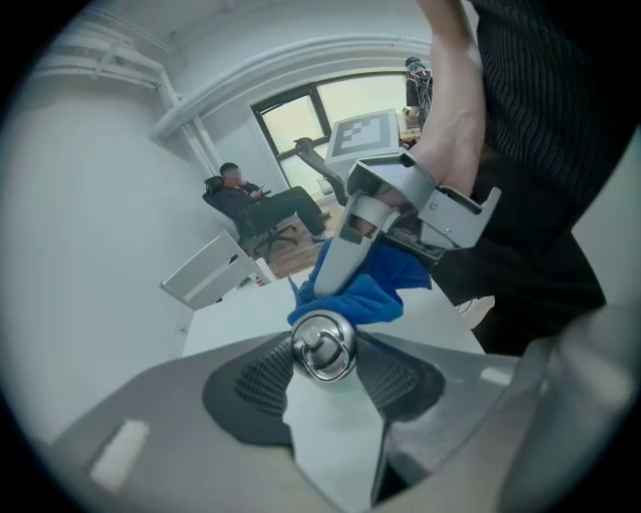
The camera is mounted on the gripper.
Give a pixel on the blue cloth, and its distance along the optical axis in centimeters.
[377, 292], 13.1 cm
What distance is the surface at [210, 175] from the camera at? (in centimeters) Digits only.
170.5
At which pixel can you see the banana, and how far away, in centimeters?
Not in this picture.
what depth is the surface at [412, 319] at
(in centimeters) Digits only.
20.7
